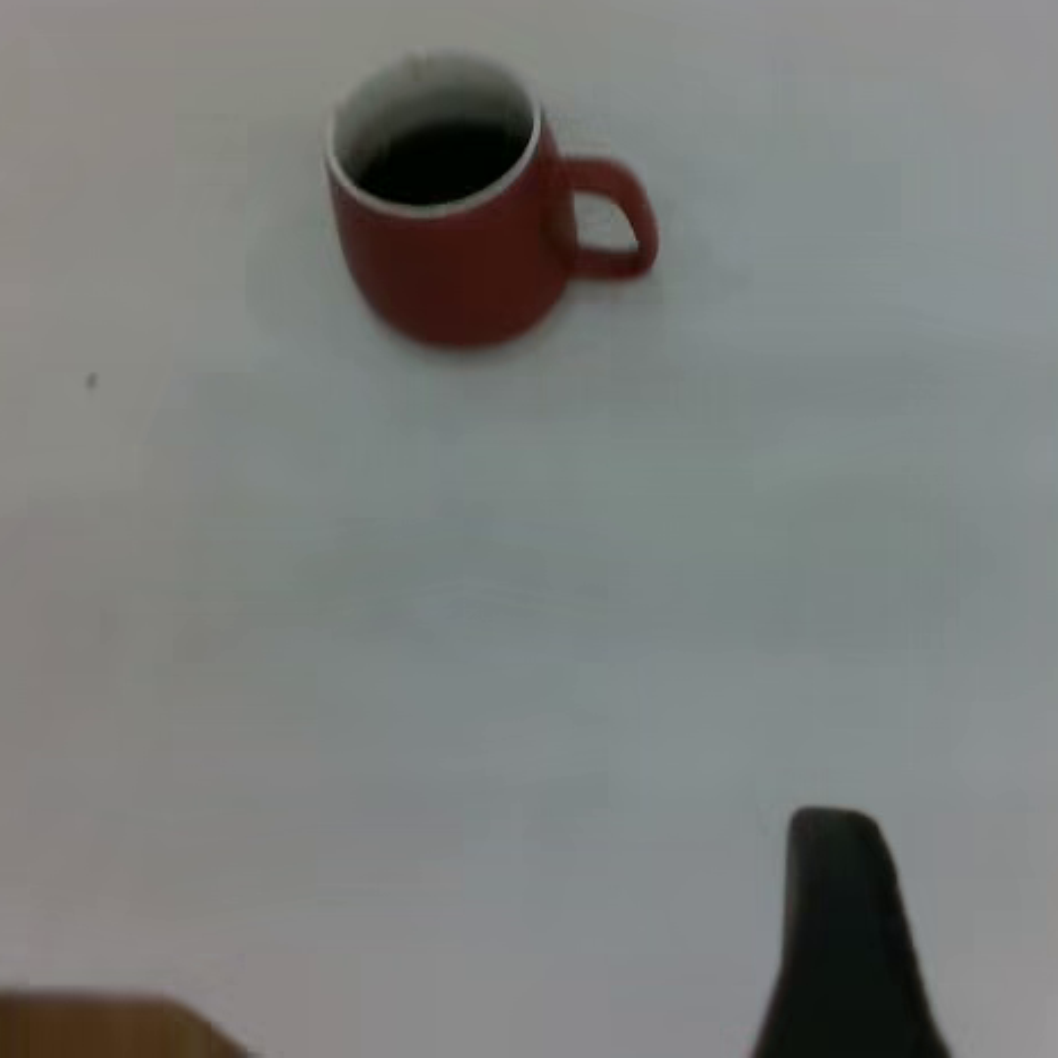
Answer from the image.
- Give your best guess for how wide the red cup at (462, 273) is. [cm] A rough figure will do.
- 9 cm
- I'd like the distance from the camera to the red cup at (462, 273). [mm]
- 520 mm
